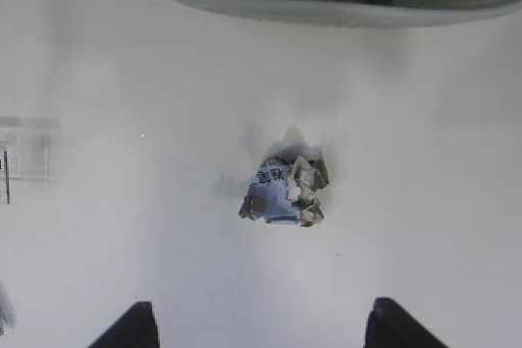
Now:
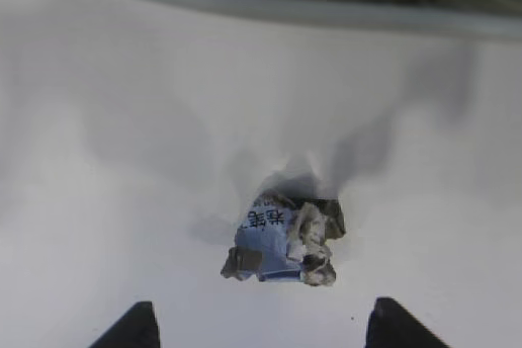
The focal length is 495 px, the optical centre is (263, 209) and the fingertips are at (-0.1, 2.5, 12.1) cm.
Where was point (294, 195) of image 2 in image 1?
[291, 159]
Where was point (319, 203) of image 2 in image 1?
[308, 161]
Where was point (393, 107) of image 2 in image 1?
[351, 77]
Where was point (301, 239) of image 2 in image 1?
[296, 182]
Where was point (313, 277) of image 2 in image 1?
[305, 215]
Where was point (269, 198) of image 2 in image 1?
[272, 159]
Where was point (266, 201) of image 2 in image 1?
[270, 162]
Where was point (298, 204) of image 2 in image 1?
[293, 160]
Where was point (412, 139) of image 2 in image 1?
[368, 100]
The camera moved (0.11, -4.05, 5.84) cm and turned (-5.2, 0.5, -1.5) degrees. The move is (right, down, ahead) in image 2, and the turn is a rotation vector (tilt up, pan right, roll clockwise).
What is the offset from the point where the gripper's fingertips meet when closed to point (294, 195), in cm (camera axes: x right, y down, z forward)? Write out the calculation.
Same point in image 1: (291, 159)
Lens distortion: small
Without the rotation = (291, 159) rotated by (5.2, -0.5, 1.5) degrees = (289, 114)
Disparity in y = 114 - 195 = -81 px
Pixels from centre = 114 - 209 = -95 px
Depth = (focal length * move down - pixels from centre * move ahead) / disparity = (495 * (-4.05) - (-95) * 5.84) / (-81) = (-2004.75 - (-554.8)) / (-81) = -1449.95 / (-81) = 17.9 cm
Right of the camera = (x - centre x) * depth / focal length = (294 - 263) * 17.9 / 495 = 1.1 cm
Down from the camera = (y - centre y) * depth / focal length = (195 - 209) * 17.9 / 495 = -0.5 cm
Offset = (right, down, depth) - fingertips = (1.1, -0.5, 17.9) - (-0.1, 2.5, 12.1) = (1.2, -3.0, 5.8) cm
Between the fingers? no
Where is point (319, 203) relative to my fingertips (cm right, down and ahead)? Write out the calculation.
Same point in image 1: (308, 161)
Lens distortion: small
Without the rotation = (308, 161) rotated by (5.2, -0.5, 1.5) degrees = (306, 116)
Disparity in y = 116 - 203 = -87 px
Pixels from centre = 116 - 209 = -93 px
Depth = (focal length * move down - pixels from centre * move ahead) / disparity = (495 * (-4.05) - (-93) * 5.84) / (-87) = (-2004.75 - (-543.12)) / (-87) = -1461.63 / (-87) = 16.8 cm
Right of the camera = (x - centre x) * depth / focal length = (319 - 263) * 16.8 / 495 = 1.9 cm
Down from the camera = (y - centre y) * depth / focal length = (203 - 209) * 16.8 / 495 = -0.2 cm
Offset = (right, down, depth) - fingertips = (1.9, -0.2, 16.8) - (-0.1, 2.5, 12.1) = (2.0, -2.7, 4.7) cm
Between the fingers? no
